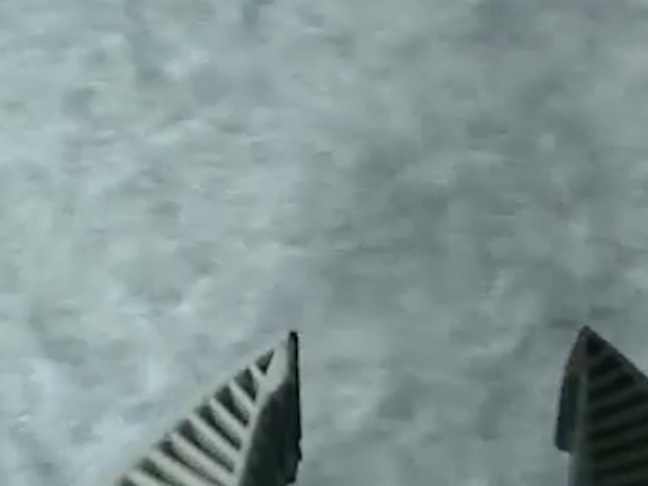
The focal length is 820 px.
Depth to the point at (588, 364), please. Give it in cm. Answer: approx. 12.2 centimeters
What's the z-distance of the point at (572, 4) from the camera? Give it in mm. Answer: approx. 225 millimeters
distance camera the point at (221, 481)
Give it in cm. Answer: approx. 10.1 centimeters
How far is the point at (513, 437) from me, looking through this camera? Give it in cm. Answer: approx. 20.3 centimeters
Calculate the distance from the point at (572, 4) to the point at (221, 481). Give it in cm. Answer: approx. 17.6 centimeters
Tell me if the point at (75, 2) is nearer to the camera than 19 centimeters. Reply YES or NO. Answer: NO
